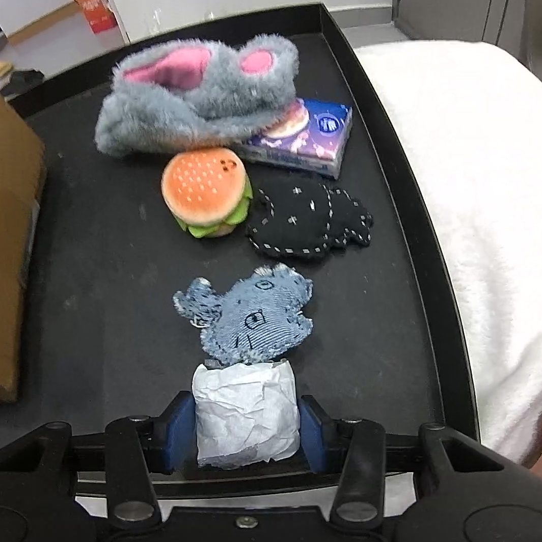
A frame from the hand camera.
Which lies at a shorter distance from the camera: the blue denim plush seen at (251, 319) or the black tray?
The blue denim plush is in front.
Looking at the burger plush seen at (207, 191), how wide is it? [cm]
I'd estimate 4.6 cm.
Estimate the true distance between the crumpled white paper wad seen at (244, 415) and the black tray seen at (113, 260). [cm]
Looks like 14.7 cm.
Distance of the blue tissue pack from the lens? [cm]
Looks like 20.5 cm.
Tell me how far into the scene the black stitched plush seen at (310, 221) sits, measured from the camera. [cm]
Roughly 19.6 cm.
I want the one farther from the camera, the crumpled white paper wad or the burger plush seen at (207, 191).
The burger plush is farther.
